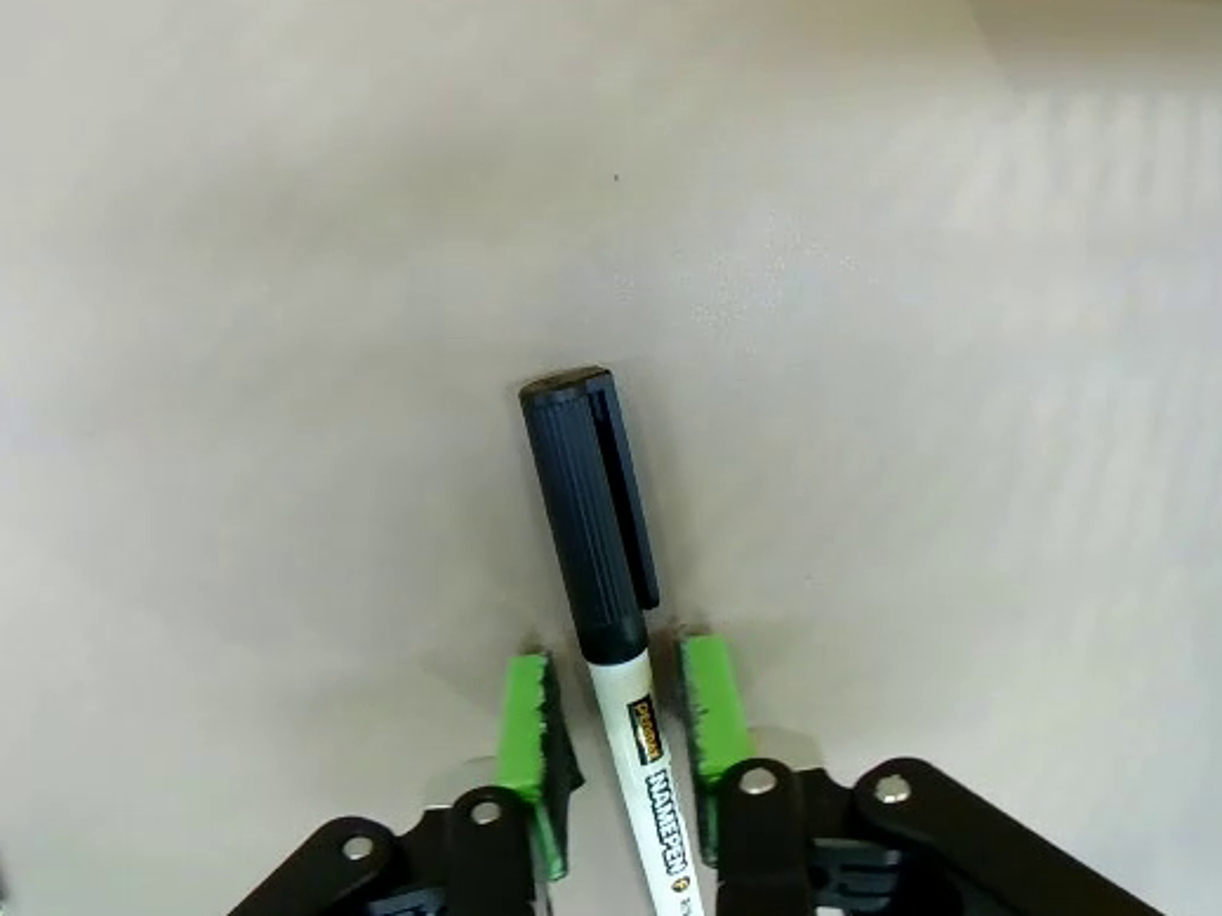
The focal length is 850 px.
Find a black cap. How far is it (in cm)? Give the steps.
Location: (570, 410)
Opposite edges: (563, 373), (627, 660)
Size in the image = √((627 − 563)² + (660 − 373)²) = 294 px
Physical size ≈ 5.2 cm
Depth = focal length × physical size ÷ size in the image = 850 × 5.2 ÷ 294 = 15.0 cm
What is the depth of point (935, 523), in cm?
15.1
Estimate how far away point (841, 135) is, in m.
0.135
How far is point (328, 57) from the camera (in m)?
0.134
